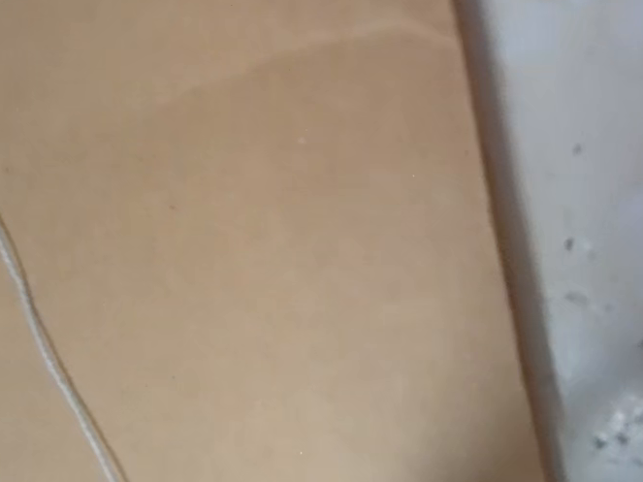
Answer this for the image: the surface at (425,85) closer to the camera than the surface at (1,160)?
Yep.
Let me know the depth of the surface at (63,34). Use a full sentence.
Looking through the camera, the surface at (63,34) is about 0.117 m away.
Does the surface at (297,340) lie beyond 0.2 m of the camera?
Nope.
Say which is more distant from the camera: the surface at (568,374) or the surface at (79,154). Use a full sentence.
Of the surface at (568,374) and the surface at (79,154), the camera is farther from the surface at (79,154).
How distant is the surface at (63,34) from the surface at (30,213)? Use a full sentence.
A straight line from the surface at (30,213) to the surface at (63,34) would be 0.040 m long.
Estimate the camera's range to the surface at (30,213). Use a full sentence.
The distance between the lens and the surface at (30,213) is 0.143 m.
